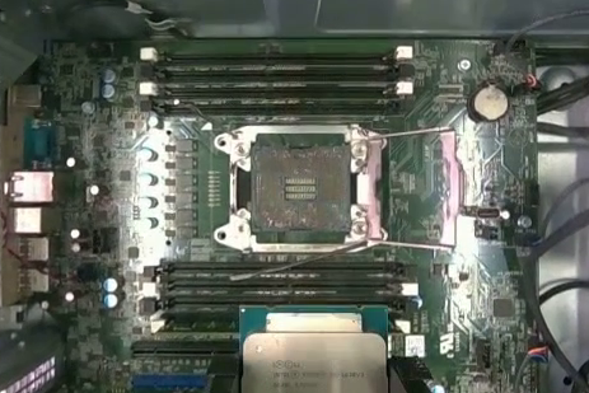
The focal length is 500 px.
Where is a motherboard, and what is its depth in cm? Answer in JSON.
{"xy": [200, 179], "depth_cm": 30.5}
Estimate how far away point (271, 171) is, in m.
0.30
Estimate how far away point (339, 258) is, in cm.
30.2
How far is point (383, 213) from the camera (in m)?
0.30
